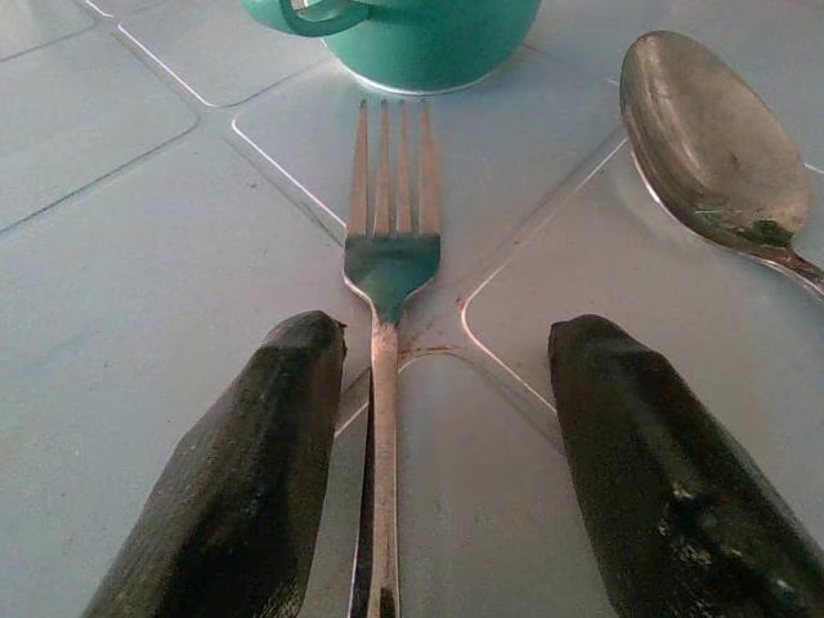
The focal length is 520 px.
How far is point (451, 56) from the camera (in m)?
0.146
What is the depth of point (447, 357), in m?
0.108
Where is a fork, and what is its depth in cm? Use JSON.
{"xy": [388, 258], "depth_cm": 12.2}
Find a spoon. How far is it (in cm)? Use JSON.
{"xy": [702, 143], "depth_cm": 11.8}
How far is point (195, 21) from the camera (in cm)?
22.3
